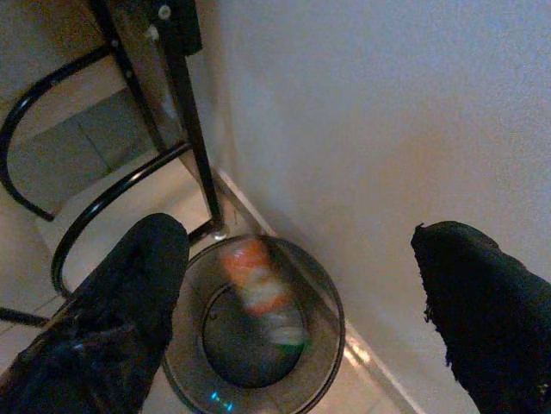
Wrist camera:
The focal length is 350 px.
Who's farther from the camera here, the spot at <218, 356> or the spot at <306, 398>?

the spot at <218, 356>

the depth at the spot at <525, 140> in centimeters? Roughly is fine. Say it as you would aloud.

eighteen centimetres

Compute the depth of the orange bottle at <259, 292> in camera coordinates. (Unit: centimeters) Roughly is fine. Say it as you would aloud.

sixty-three centimetres

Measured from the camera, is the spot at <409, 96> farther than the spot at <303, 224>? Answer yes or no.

no

